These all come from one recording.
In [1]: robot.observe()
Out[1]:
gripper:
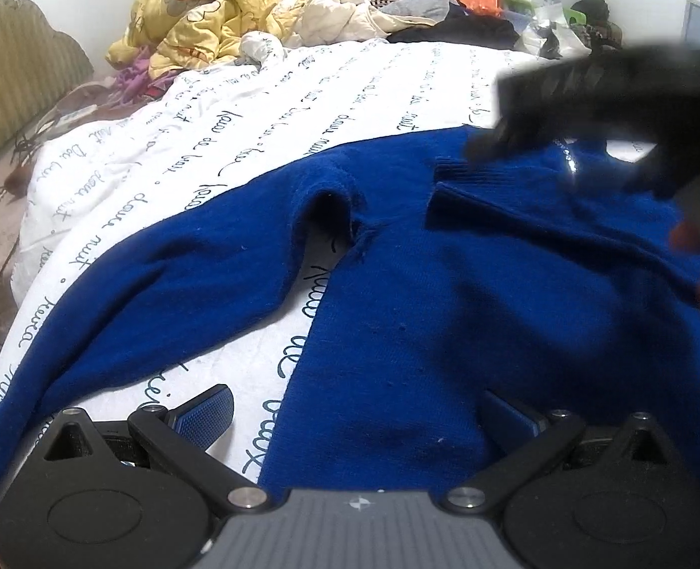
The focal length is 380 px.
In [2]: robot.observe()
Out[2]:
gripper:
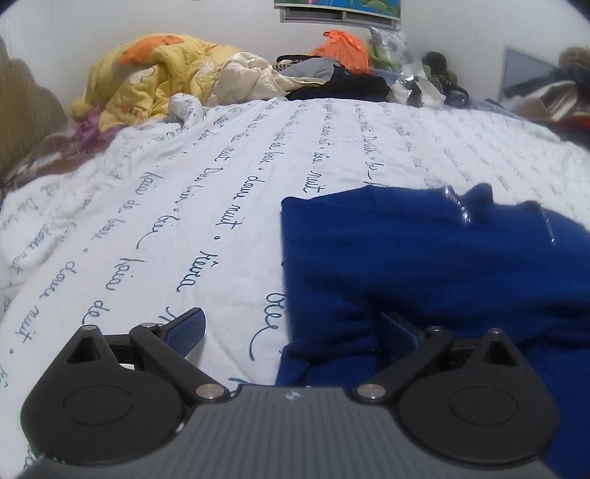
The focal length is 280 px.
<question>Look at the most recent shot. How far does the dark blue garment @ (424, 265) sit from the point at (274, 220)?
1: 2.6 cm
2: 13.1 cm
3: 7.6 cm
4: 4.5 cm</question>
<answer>2: 13.1 cm</answer>
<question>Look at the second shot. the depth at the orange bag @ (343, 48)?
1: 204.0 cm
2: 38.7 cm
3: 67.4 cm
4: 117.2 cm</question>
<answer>4: 117.2 cm</answer>
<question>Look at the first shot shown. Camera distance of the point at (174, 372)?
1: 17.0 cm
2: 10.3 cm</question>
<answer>1: 17.0 cm</answer>
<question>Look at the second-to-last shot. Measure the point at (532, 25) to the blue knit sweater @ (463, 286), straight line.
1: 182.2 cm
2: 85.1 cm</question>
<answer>2: 85.1 cm</answer>
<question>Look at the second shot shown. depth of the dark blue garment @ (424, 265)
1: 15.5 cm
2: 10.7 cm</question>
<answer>1: 15.5 cm</answer>
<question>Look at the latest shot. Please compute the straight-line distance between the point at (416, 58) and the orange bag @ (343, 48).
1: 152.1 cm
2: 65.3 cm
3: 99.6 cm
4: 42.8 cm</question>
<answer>1: 152.1 cm</answer>
